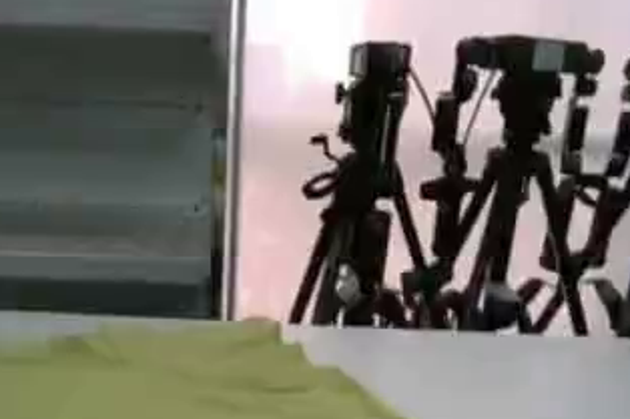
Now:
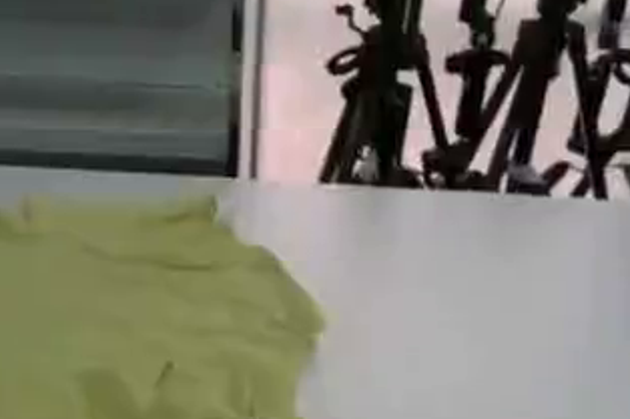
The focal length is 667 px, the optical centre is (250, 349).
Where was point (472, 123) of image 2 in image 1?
[447, 245]
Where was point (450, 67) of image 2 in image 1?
[424, 193]
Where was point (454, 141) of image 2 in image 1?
[431, 262]
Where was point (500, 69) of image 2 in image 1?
[471, 194]
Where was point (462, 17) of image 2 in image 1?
[433, 146]
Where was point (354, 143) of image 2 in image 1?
[332, 265]
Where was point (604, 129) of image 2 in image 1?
[574, 248]
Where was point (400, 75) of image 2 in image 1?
[378, 203]
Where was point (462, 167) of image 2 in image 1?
[440, 286]
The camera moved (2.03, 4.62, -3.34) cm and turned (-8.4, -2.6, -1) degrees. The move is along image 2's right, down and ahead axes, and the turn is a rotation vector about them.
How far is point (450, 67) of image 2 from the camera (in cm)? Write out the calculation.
Match in image 1: (424, 193)
Lens distortion: small
With the camera's turn undone = (424, 193) rotated by (8.4, 2.6, 1) degrees = (470, 86)
Parallax in x = 470 - 450 = 20 px
Pixels from centre = 470 - 250 = 220 px
Depth = (focal length * move right - pixels from centre * move ahead) / parallax = (667 * 2.03 - 220 * (-3.34)) / 20 = (1354.01 - (-734.8)) / 20 = 2088.81 / 20 = 104.4 cm
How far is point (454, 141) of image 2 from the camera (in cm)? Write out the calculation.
Match in image 1: (431, 262)
Lens distortion: small
With the camera's turn undone = (431, 262) rotated by (8.4, 2.6, 1) degrees = (473, 162)
Parallax in y = 162 - 141 = 21 px
Pixels from centre = 162 - 349 = -187 px
Depth = (focal length * move down - pixels from centre * move ahead) / parallax = (667 * 4.62 - (-187) * (-3.34)) / 21 = (3081.54 - 624.58) / 21 = 2456.96 / 21 = 117.0 cm
